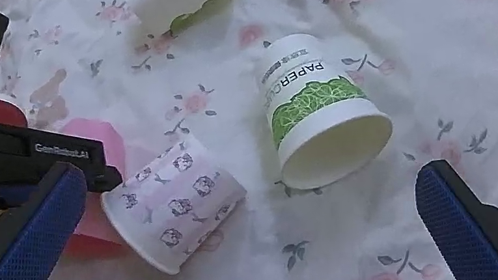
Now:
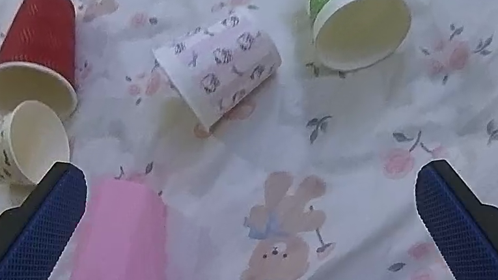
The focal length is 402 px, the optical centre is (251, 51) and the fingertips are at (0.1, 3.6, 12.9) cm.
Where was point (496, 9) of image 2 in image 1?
[490, 94]
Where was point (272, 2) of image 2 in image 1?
[231, 105]
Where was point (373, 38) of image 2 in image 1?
[348, 151]
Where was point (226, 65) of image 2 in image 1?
[186, 215]
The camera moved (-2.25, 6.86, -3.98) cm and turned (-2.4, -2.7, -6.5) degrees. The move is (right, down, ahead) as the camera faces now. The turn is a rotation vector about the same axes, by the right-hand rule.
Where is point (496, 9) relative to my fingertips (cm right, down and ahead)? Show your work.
Same point in image 1: (490, 94)
Lens distortion: too large to triangulate
Depth ≈ 26.3 cm
Right of the camera ≈ 18.6 cm
Down from the camera ≈ -3.2 cm
Offset = (right, down, depth) − fingertips = (18.6, -3.2, 26.3) − (0.1, 3.6, 12.9) = (18.5, -6.8, 13.4) cm
Would the fingertips close on that exact spot? no
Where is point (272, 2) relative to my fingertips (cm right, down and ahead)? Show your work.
Same point in image 1: (231, 105)
Lens distortion: small
Without the rotation = (231, 105) rotated by (2.4, 2.7, 6.5) degrees = (245, 86)
Shift in y = 86 − 2 = 84 px
Pixels from centre = 86 − 51 = 35 px
Depth = (focal length × move down − pixels from centre × move ahead) ÷ shift = (402 × 6.86 − 35 × (-3.98)) ÷ 84 = (2757.72 − (-139.3)) ÷ 84 = 2897.02 ÷ 84 = 34.5 cm
Right of the camera = (x − centre x) × depth ÷ focal length = (272 − 251) × 34.5 ÷ 402 = 1.8 cm
Down from the camera = (y − centre y) × depth ÷ focal length = (2 − 51) × 34.5 ÷ 402 = -4.2 cm
Offset = (right, down, depth) − fingertips = (1.8, -4.2, 34.5) − (0.1, 3.6, 12.9) = (1.7, -7.8, 21.6) cm
Would the fingertips close on that exact spot? no
